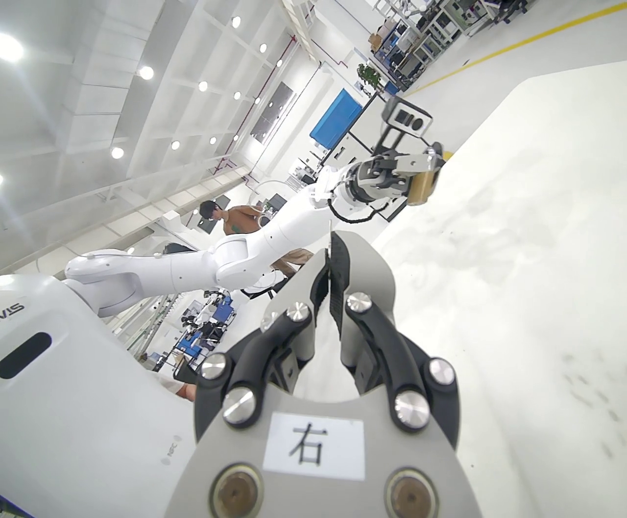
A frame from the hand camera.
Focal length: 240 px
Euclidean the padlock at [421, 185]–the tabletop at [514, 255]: 6 in.
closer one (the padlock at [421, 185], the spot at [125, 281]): The padlock at [421, 185].
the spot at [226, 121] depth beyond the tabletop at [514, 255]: 215 in.
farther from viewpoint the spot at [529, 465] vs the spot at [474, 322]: The spot at [474, 322].
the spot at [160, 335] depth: 175 in.
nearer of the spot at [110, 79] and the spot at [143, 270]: The spot at [143, 270].
